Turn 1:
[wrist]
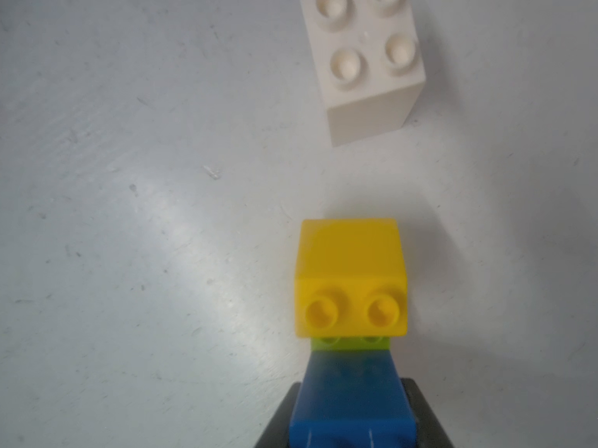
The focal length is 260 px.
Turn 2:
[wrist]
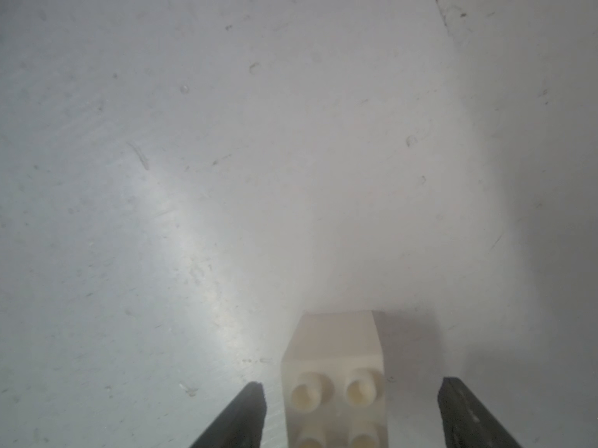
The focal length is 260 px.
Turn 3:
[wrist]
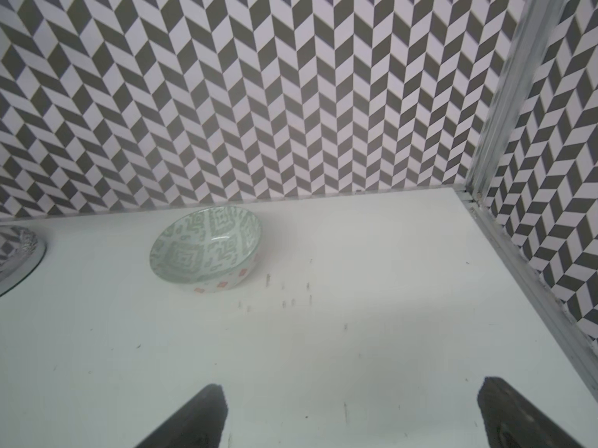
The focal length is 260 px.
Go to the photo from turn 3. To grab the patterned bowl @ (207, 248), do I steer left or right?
Left.
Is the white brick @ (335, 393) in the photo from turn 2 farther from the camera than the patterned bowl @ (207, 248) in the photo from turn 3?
No.
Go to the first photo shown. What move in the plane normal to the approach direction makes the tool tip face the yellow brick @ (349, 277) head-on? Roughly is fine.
0.00 metres right, 0.04 metres up.
